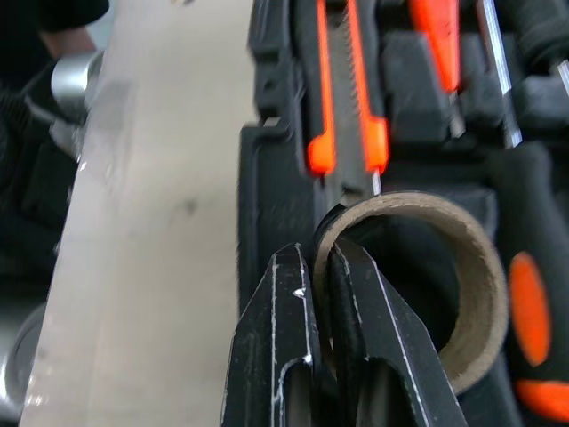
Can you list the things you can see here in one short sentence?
I can see a cardboard-like ring, a black tool case holding orange-and-black tools, a pale tabletop, dark gripper fingers and part of a person's arm.
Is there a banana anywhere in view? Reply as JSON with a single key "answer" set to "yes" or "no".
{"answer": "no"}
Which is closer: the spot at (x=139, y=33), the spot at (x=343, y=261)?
spot at (x=343, y=261)
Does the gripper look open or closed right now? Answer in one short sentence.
The gripper looks nearly closed, with its fingers pinching the wall of a brown ring.
